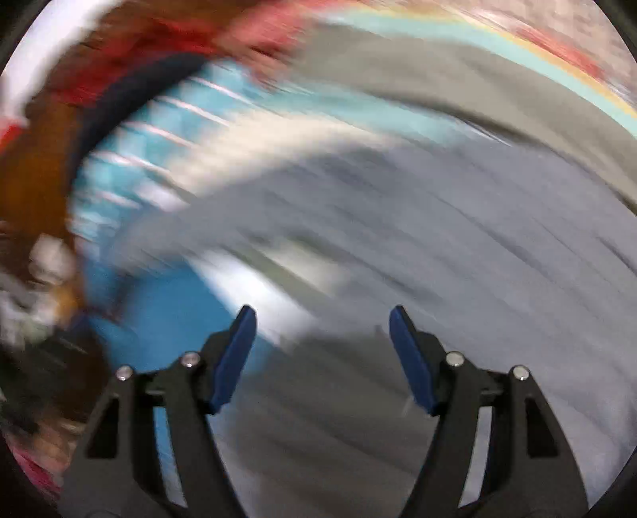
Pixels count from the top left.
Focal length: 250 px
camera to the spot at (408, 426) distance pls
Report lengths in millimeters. about 125 mm
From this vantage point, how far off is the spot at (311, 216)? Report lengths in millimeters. about 270 mm
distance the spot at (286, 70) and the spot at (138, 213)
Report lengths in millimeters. about 495 mm
